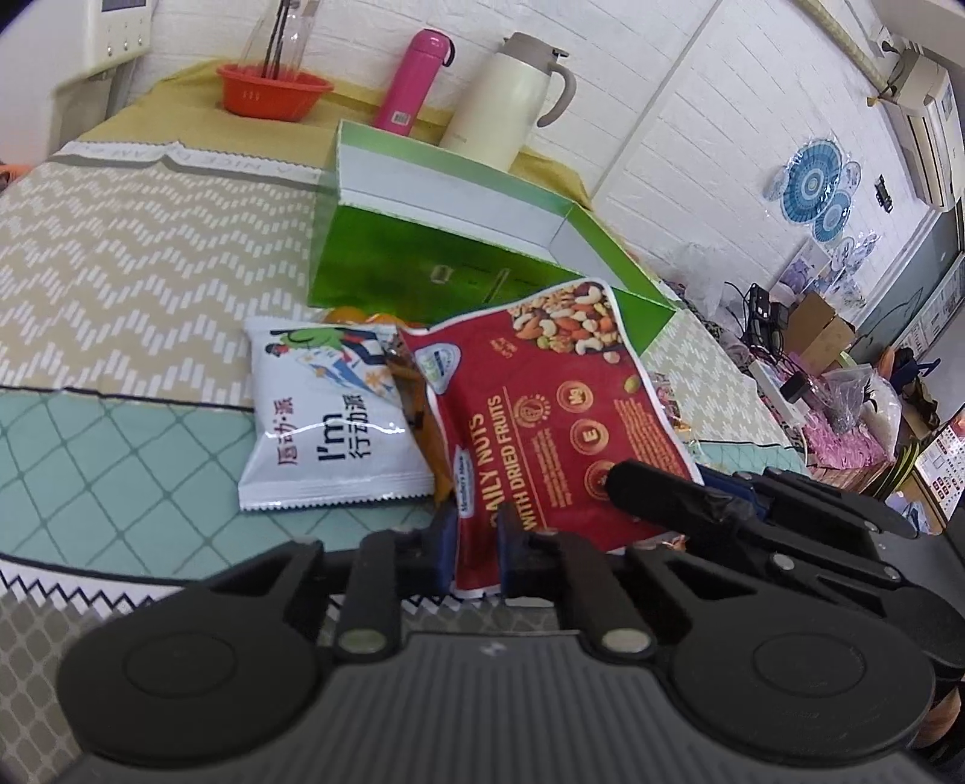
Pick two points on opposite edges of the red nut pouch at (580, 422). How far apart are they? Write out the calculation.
True size ≈ 8.7 cm
Edge pixels: (449, 460), (657, 400)
Size in the image = √((657 − 449)² + (460 − 400)²) = 216 px
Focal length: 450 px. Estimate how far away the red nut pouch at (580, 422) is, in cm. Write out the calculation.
Depth = focal length × true size ÷ size in the image = 450 × 8.7 ÷ 216 = 18.1 cm
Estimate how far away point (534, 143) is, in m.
0.780
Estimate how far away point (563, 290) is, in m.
0.212
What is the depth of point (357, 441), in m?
0.175
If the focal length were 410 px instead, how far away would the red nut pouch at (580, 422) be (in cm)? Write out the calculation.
Depth = focal length × true size ÷ size in the image = 410 × 8.7 ÷ 216 = 16.5 cm
